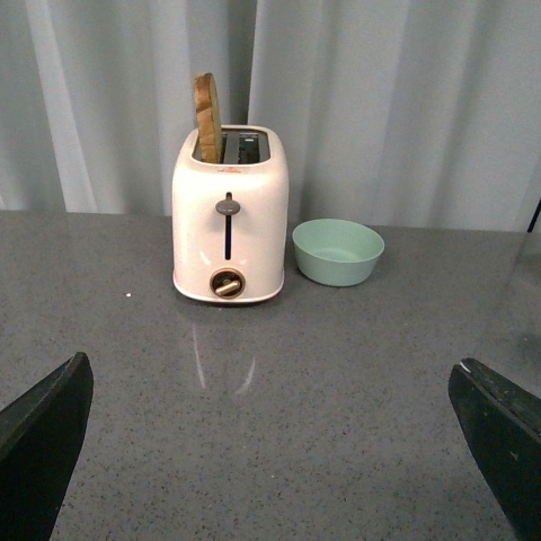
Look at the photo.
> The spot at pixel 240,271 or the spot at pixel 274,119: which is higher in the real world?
the spot at pixel 274,119
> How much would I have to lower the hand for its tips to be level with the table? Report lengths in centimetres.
24.0 centimetres
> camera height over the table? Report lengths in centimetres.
31.1 centimetres
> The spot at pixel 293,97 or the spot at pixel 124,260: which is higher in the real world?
the spot at pixel 293,97
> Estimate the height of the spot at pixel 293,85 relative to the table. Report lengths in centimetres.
21.6 centimetres
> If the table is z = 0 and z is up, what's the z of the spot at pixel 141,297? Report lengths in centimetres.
0.0 centimetres
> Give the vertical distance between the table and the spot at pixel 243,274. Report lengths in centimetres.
5.7 centimetres
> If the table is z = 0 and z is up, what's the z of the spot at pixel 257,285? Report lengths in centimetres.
4.0 centimetres
